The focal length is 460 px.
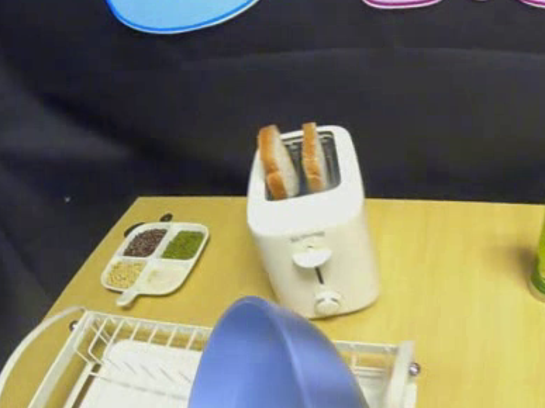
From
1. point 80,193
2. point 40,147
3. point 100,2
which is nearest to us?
point 100,2

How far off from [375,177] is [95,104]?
54.0cm

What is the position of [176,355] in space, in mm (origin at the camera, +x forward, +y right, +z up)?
(507, -119, -197)

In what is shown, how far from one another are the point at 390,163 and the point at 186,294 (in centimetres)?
40.1

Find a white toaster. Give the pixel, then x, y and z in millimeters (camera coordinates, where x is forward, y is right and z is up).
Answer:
(313, 246), at (451, 40, -48)

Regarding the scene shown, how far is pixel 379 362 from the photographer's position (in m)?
0.439

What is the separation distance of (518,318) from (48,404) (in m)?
0.582

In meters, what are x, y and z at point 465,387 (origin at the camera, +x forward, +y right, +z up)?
(0.394, 0.186, -0.209)

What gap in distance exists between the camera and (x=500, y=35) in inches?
21.69

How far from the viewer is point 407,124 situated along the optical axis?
0.687 meters

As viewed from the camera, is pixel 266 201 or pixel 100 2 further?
pixel 100 2

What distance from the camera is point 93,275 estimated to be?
2.357 feet

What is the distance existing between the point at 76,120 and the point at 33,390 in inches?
22.54

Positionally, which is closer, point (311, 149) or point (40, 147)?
point (311, 149)

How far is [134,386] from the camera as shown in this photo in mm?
484

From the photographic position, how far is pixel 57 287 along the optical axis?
3.308 ft

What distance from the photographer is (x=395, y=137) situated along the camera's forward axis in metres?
0.707

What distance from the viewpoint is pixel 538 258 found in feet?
1.464
